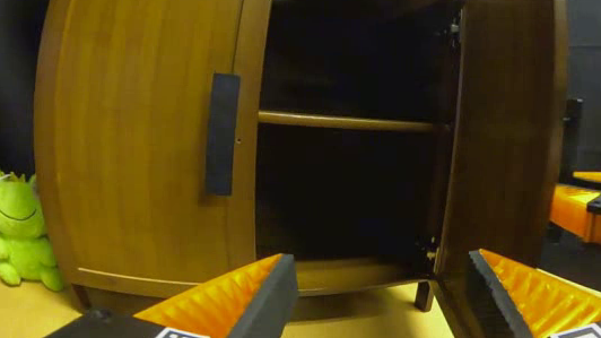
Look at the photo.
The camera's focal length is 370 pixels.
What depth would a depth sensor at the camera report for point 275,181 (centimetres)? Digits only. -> 83.8
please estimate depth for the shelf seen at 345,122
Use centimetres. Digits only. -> 45.4
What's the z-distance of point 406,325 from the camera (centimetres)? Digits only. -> 55.9
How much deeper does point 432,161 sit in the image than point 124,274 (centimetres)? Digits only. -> 10.1
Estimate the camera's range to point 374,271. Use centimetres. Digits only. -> 61.0
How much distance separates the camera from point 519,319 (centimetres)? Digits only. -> 8.9
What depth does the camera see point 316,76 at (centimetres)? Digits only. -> 75.1
